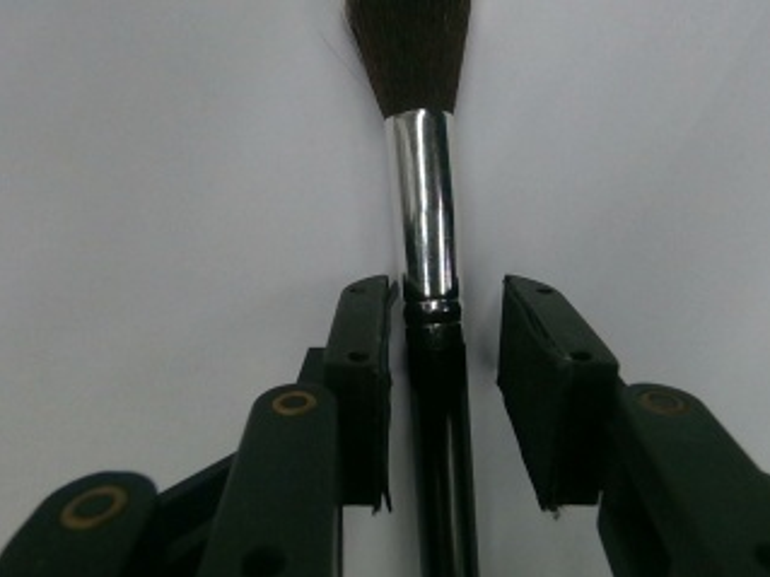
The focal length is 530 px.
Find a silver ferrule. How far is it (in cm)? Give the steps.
Location: (418, 129)
Edge pixels: (419, 109), (427, 322)
Span in the image = √((427 − 419)² + (322 − 109)²) = 213 px
Physical span ≈ 4.0 cm
Depth = focal length × physical span ÷ span in the image = 530 × 4.0 ÷ 213 = 10.0 cm
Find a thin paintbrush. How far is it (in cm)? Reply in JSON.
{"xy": [411, 30], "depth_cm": 9.8}
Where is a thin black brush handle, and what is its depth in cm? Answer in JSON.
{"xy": [438, 392], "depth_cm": 9.5}
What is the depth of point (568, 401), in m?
0.07
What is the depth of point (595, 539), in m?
0.11
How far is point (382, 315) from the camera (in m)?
0.08
